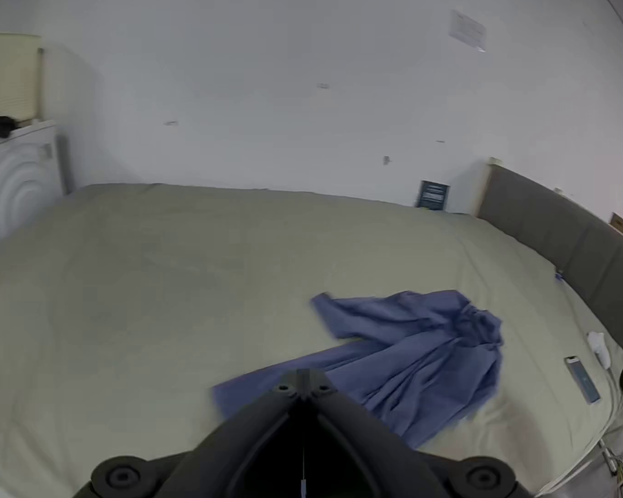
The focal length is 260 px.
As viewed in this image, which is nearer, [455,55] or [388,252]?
[388,252]

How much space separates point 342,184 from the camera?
1214 mm

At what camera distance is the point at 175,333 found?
14.33 inches

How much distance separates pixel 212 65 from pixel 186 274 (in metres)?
0.934

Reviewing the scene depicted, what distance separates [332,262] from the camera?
2.051 ft

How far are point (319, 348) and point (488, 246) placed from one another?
34.29 inches

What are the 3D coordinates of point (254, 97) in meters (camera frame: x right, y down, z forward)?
(-0.236, -0.649, 0.976)

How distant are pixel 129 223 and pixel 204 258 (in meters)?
0.313

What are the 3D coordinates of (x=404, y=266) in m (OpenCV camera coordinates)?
(0.248, 0.046, 0.662)

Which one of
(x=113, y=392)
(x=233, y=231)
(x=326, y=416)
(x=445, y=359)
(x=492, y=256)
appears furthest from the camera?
(x=492, y=256)

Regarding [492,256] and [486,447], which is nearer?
[486,447]

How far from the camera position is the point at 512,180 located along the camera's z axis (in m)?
1.022

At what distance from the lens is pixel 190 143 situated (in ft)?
3.373

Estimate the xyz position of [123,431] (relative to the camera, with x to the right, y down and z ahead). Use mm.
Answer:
(-228, 222, 207)

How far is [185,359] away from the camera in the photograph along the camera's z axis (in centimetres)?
32.9

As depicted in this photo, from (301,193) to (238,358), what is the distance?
0.853 metres

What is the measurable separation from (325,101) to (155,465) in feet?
3.953

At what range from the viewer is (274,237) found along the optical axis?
69.4 cm

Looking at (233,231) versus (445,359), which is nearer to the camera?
(445,359)

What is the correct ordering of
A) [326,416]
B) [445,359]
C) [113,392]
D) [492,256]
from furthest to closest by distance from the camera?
1. [492,256]
2. [445,359]
3. [113,392]
4. [326,416]

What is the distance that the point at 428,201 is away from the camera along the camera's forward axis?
1.300 metres

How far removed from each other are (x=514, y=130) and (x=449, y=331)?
143.9 cm

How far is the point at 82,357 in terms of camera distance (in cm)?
27.1
